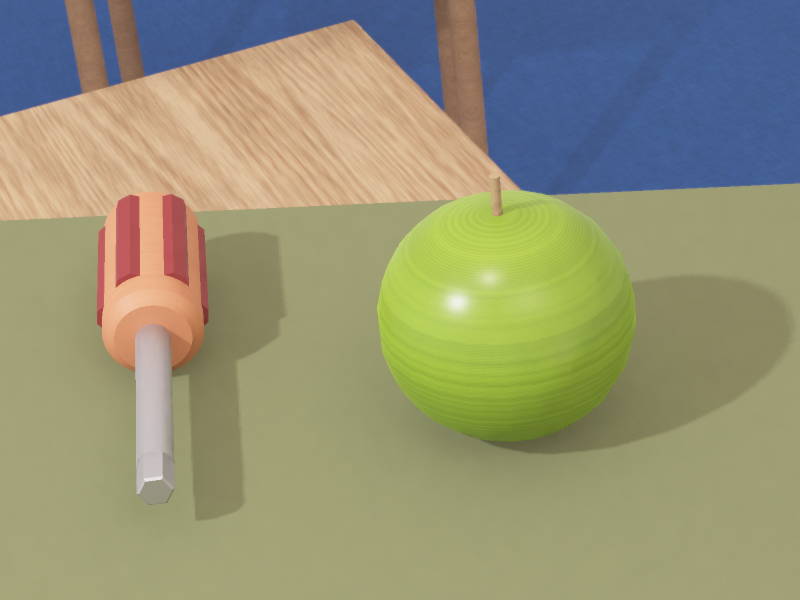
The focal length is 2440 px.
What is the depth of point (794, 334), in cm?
61.0
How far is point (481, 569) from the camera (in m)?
0.54
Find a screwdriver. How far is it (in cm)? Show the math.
Pixel: (152, 316)
Opposite edges: (106, 348), (199, 348)
Span in the image = 199 − 106 = 93 px
Real span ≈ 2.3 cm
Distance from the camera = focal length × real span / span in the image = 2440 × 2.3 / 93 = 60.3 cm
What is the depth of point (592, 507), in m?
0.56
